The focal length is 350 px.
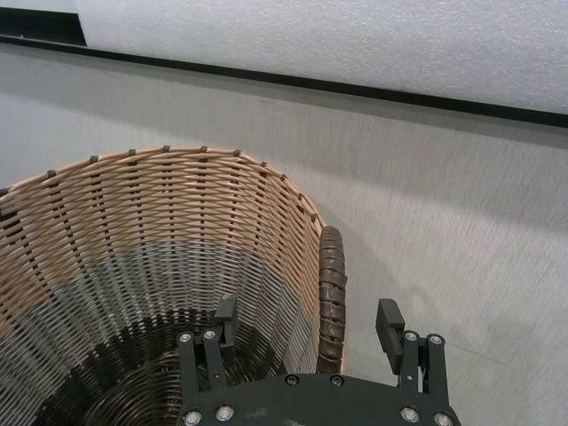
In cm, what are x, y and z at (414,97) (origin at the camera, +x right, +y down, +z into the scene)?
(13.3, -12.1, 35.6)

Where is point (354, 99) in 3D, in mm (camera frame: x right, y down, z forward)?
(84, -137, 415)

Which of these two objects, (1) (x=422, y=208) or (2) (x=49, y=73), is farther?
(2) (x=49, y=73)

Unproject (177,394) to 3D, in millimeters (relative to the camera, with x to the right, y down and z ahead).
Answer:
(-145, 243, 470)

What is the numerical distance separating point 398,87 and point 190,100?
319 millimetres

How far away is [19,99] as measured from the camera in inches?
30.33

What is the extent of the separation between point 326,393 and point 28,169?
3.479 ft

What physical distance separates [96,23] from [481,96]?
0.54 metres

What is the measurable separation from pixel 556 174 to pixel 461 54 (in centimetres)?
15.9

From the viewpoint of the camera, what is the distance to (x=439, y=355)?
0.13 m

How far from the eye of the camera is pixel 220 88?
49.8 cm

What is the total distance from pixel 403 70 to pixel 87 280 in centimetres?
41.6

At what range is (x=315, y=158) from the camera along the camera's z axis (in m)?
0.48

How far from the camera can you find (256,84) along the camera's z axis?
1.535 feet

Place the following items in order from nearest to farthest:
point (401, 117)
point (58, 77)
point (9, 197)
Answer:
point (9, 197), point (401, 117), point (58, 77)

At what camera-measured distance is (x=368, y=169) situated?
451 millimetres

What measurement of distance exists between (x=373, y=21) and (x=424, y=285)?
13.71 inches

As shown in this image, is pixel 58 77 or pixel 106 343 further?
pixel 58 77

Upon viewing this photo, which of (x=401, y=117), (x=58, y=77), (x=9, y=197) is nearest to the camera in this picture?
(x=9, y=197)

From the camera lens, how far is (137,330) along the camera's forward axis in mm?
474

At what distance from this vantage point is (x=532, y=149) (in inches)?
13.88

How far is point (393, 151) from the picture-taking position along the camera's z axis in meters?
0.42

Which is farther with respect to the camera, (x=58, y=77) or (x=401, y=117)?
(x=58, y=77)
